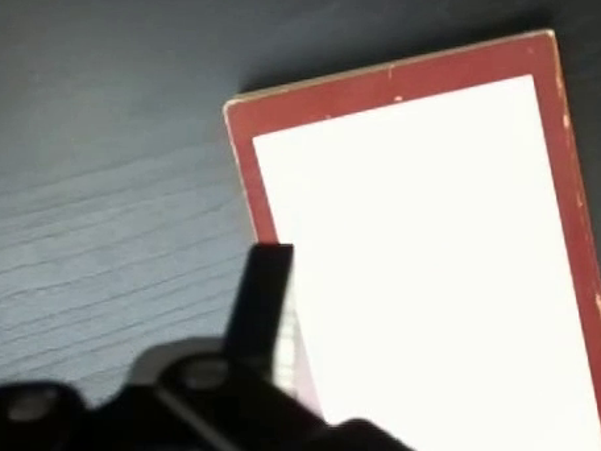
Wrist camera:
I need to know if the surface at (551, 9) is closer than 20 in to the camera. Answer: Yep
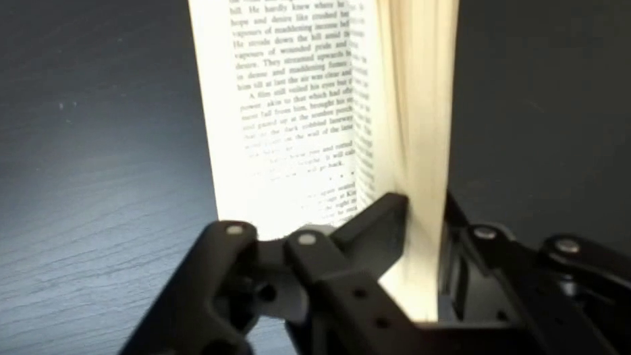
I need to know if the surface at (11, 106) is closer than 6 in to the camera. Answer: Nope
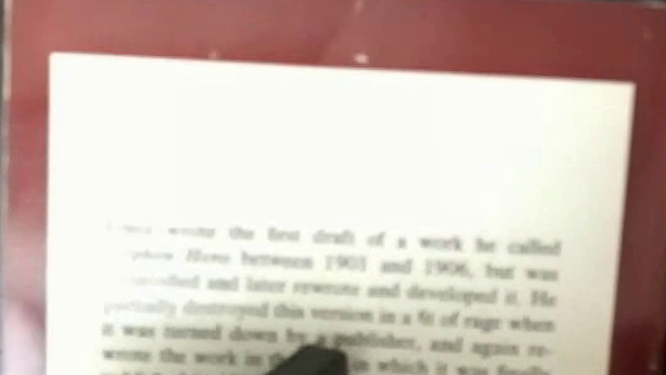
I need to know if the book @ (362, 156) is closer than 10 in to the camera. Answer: Yep
